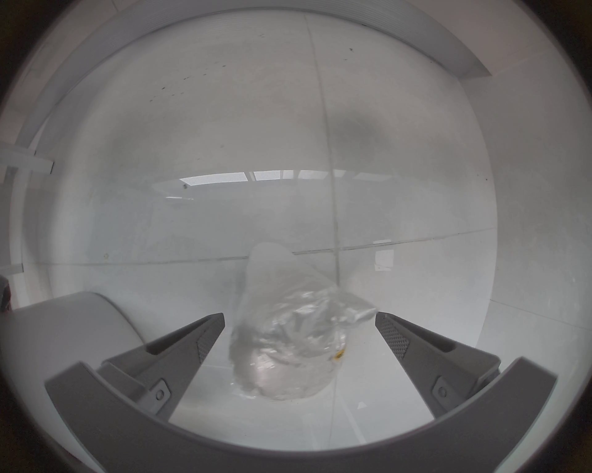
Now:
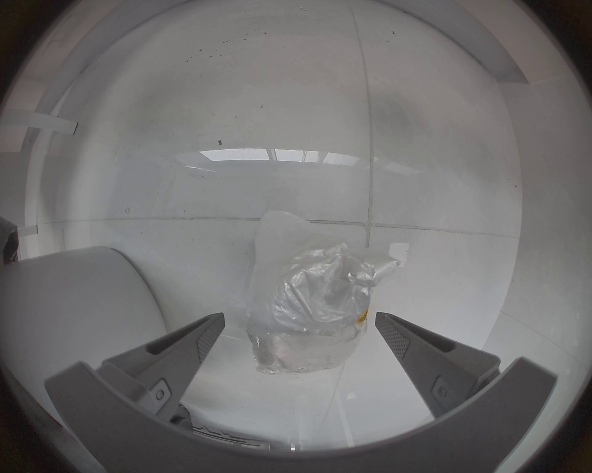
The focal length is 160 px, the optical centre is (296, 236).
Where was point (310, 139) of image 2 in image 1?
[271, 173]
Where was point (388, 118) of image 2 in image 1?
[346, 140]
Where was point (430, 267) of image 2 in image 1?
[408, 276]
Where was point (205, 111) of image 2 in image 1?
[170, 153]
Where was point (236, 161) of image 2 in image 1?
[202, 202]
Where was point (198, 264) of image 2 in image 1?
[179, 305]
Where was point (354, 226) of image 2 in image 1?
[323, 252]
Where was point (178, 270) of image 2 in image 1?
[161, 312]
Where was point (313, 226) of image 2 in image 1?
[284, 258]
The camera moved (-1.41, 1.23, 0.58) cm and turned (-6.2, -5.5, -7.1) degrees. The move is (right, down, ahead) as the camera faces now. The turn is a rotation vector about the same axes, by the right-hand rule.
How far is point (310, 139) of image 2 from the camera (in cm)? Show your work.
In image 1: (271, 173)
Lens distortion: too large to triangulate
Depth ≈ 13.0 cm
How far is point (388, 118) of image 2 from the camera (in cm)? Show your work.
In image 1: (346, 140)
Lens distortion: too large to triangulate
Depth ≈ 12.9 cm
